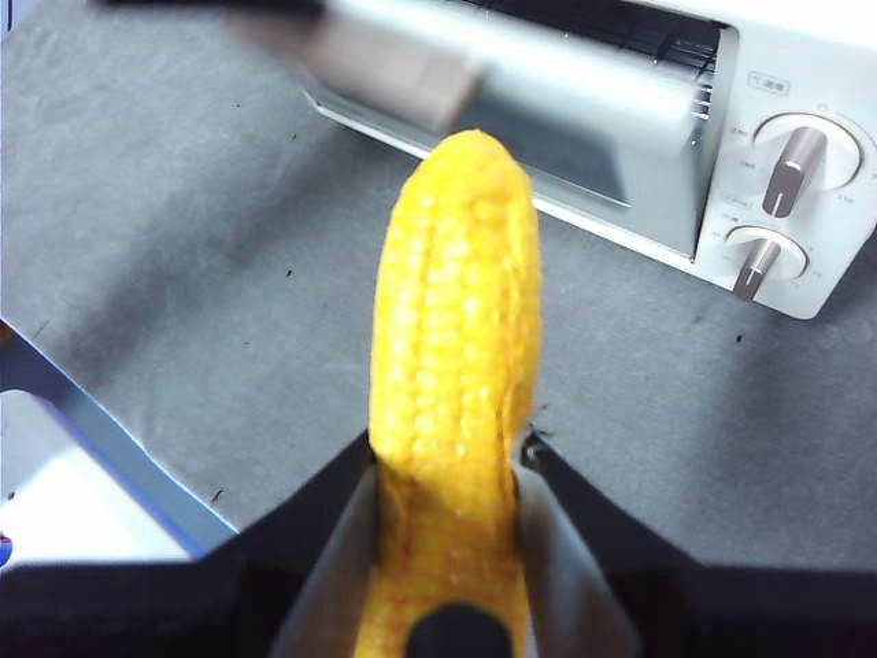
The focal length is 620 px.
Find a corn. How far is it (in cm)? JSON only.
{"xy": [458, 325], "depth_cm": 11.3}
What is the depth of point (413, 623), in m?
0.11
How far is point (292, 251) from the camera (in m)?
0.46
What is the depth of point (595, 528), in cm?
9.0
